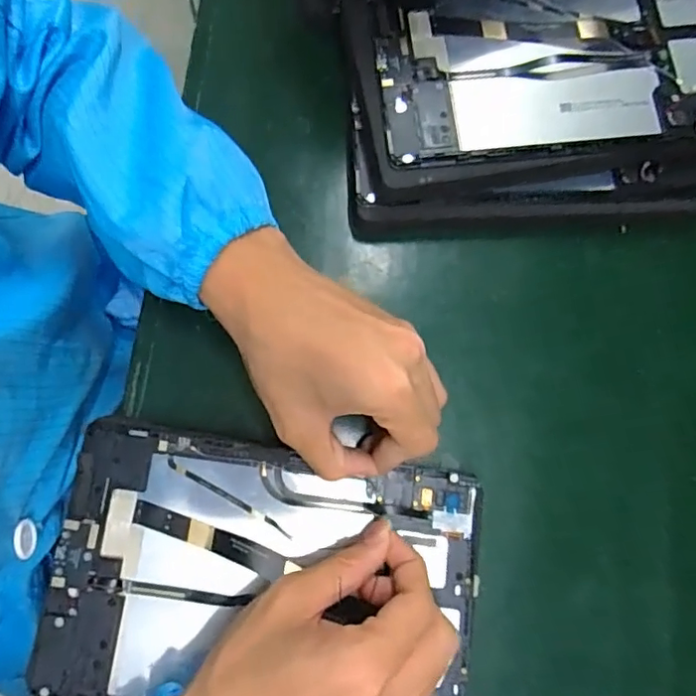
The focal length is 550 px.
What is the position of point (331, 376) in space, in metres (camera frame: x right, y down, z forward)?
(-0.009, 0.014, 0.276)

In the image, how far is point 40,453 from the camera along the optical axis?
0.937ft

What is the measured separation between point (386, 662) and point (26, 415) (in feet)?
0.676

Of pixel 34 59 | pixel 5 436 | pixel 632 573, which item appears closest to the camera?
pixel 5 436

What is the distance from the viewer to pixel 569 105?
370mm

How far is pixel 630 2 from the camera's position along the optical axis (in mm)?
386

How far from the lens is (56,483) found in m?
0.308

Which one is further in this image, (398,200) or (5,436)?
(398,200)

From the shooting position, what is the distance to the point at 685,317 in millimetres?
391

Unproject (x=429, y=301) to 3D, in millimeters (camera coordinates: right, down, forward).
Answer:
(56, -34, 395)

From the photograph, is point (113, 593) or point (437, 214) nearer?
point (113, 593)

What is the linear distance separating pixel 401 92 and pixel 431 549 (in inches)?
11.34

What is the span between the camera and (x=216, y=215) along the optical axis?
283 millimetres

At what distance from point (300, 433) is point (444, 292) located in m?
0.156

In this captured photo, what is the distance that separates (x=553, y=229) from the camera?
15.35 inches

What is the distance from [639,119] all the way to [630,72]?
0.119 ft

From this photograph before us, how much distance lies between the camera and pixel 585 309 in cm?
39.0

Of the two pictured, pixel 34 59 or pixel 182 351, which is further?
pixel 182 351

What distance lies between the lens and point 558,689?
0.346m

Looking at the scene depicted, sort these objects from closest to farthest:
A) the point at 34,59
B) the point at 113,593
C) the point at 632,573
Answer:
the point at 34,59 → the point at 113,593 → the point at 632,573

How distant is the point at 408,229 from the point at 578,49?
0.528 feet

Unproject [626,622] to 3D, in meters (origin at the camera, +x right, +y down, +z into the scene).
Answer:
(0.162, 0.160, 0.352)

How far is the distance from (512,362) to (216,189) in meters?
0.227
